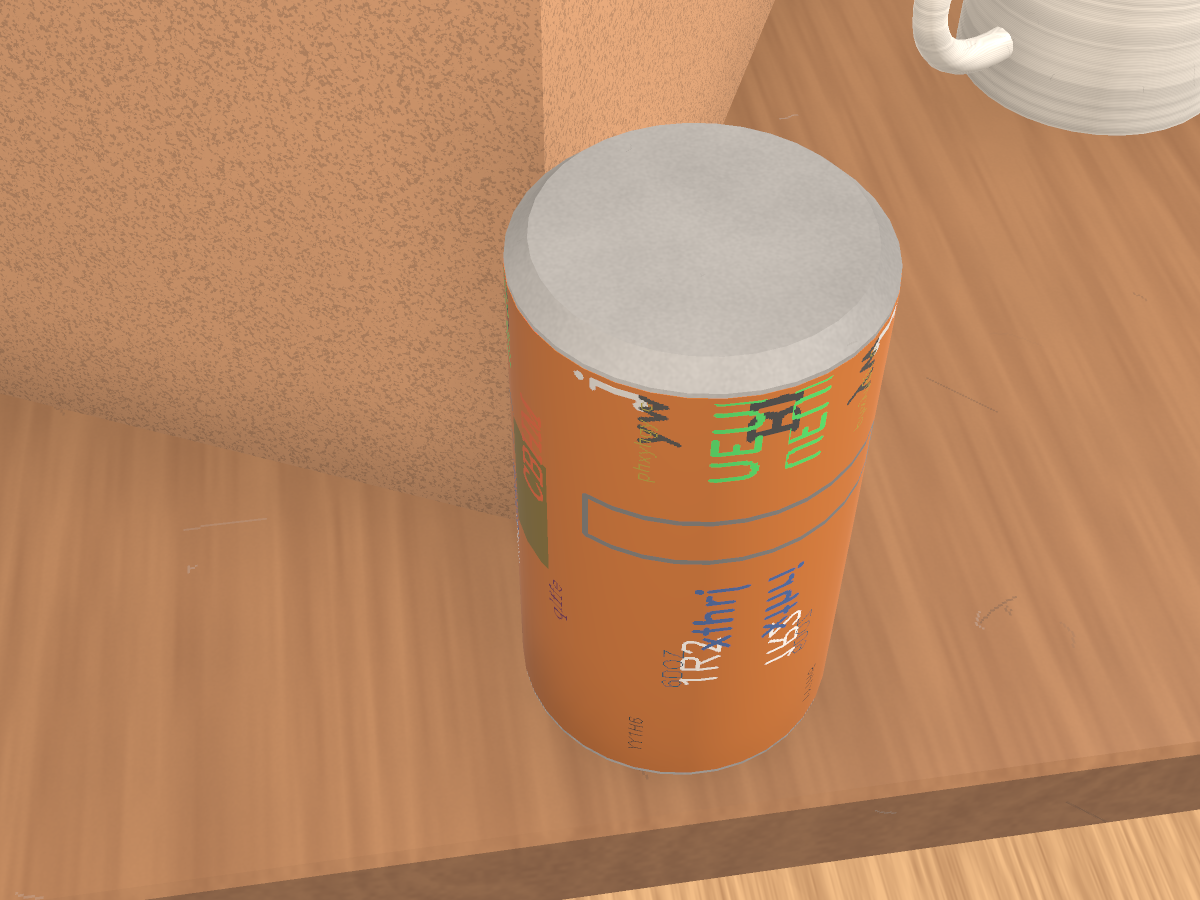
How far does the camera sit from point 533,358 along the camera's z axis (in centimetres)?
25.8

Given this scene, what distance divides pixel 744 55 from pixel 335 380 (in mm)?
197

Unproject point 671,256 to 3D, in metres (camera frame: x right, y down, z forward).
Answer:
(0.012, -0.031, 0.257)

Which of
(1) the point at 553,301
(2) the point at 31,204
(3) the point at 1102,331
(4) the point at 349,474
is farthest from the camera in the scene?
(3) the point at 1102,331

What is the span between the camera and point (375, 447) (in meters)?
0.37

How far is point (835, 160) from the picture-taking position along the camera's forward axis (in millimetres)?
468

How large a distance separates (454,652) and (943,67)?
23.1cm

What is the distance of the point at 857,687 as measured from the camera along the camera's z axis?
0.35 m

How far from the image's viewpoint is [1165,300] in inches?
16.89

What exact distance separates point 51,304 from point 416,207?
0.11 metres

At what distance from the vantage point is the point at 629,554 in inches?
10.86

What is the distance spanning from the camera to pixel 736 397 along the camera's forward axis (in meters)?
0.24

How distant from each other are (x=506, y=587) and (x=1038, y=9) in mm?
235

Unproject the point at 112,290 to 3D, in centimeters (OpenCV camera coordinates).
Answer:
(-11.0, -3.6, 36.0)

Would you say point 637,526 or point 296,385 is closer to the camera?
point 637,526

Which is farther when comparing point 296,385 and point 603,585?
point 296,385

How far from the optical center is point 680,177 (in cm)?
27.0

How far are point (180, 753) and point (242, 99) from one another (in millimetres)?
136

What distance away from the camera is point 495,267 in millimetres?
318

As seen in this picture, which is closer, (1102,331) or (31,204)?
(31,204)

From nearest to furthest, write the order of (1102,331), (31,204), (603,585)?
(603,585) → (31,204) → (1102,331)

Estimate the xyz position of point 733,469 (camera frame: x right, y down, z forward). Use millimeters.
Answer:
(21, 3, 256)

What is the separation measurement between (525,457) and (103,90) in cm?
11.6
